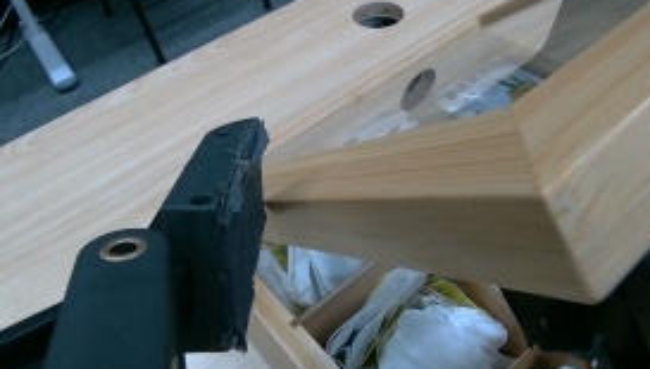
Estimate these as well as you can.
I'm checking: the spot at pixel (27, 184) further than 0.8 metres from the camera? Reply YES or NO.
NO

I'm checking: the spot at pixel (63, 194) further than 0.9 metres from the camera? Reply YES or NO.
NO

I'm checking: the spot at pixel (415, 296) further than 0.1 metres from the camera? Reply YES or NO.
YES

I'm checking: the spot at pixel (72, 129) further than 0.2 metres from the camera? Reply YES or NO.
YES

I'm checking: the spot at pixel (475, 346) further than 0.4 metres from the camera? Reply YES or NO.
NO

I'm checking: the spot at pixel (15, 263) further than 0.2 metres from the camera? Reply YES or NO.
YES

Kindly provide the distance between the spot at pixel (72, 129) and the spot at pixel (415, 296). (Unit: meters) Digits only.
0.333

